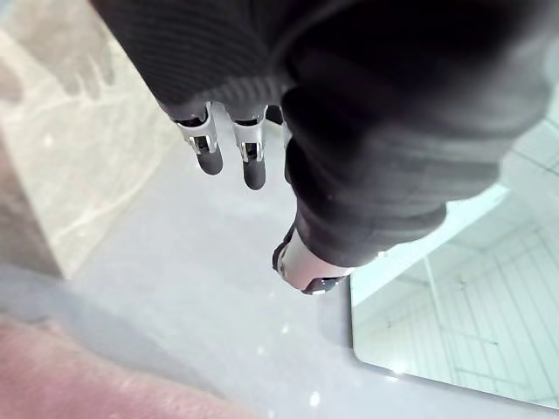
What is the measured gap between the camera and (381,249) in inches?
3.06

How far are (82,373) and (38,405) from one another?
0.029 metres

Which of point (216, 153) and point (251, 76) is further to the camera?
point (216, 153)

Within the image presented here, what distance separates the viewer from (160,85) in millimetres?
83

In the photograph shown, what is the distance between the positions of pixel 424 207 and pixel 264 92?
56 mm

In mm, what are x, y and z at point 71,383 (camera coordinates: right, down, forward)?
(-156, 119, 189)

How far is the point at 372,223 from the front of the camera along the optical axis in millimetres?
68

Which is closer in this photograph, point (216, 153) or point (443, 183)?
point (443, 183)

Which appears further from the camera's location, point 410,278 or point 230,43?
point 410,278

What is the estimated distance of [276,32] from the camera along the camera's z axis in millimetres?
53

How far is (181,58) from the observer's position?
7.2 cm

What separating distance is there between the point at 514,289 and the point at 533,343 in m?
0.097

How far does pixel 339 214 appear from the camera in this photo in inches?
2.70

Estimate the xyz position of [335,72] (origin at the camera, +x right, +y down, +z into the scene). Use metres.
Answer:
(0.009, -0.028, 0.050)

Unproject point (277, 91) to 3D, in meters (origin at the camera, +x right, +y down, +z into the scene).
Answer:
(-0.002, -0.033, 0.069)

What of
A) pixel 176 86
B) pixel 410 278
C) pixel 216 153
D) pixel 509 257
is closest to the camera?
pixel 176 86

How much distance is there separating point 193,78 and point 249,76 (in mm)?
18

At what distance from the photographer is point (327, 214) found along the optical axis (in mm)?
70

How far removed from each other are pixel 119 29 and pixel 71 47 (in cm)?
10.2

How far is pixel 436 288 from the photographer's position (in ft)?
1.354

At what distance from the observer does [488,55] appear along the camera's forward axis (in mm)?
40

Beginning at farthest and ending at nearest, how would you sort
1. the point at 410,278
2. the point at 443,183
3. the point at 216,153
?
1. the point at 410,278
2. the point at 216,153
3. the point at 443,183

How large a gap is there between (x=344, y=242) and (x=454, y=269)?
1.549 feet
